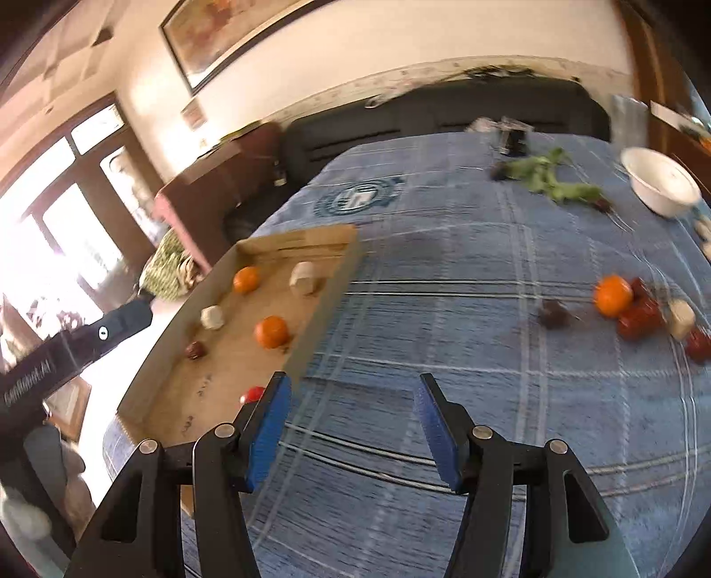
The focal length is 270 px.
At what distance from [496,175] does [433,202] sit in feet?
0.378

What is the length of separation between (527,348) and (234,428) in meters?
0.188

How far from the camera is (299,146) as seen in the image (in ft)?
4.726

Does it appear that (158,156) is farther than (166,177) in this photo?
No

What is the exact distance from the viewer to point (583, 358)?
0.141m

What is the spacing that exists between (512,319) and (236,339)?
265mm

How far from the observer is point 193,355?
0.876 ft

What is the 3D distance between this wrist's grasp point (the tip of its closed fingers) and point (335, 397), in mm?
76

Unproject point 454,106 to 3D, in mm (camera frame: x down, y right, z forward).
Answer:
(-911, 471, 935)

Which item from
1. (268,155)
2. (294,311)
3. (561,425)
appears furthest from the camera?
(268,155)

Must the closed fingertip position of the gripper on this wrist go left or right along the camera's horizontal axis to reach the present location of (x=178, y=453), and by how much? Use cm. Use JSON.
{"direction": "left", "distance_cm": 5.6}

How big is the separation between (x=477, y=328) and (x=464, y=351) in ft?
0.073

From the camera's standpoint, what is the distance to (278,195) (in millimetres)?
1455

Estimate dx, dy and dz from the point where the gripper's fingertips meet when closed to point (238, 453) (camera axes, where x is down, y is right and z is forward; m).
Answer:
(0.007, -0.035, -0.061)

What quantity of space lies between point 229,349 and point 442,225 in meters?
0.257

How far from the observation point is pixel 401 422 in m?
0.167

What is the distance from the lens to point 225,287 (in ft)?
1.175

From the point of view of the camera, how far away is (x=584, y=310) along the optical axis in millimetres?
162

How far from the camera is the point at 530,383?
5.87 inches

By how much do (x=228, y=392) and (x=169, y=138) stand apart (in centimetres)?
317.6

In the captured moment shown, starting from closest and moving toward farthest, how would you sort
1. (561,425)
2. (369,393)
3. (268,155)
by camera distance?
(561,425) → (369,393) → (268,155)

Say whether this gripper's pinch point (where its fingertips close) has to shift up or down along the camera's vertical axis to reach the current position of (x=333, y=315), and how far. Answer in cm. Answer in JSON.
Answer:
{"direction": "up", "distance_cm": 2.9}

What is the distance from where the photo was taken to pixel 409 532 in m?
0.114

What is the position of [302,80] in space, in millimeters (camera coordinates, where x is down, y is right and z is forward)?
(-1453, -312, 1286)

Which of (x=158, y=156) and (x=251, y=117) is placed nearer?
(x=251, y=117)

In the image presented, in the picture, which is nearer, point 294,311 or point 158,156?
point 294,311

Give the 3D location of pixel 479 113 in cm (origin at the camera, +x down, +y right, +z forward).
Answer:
(-86.6, 57.3, 89.5)
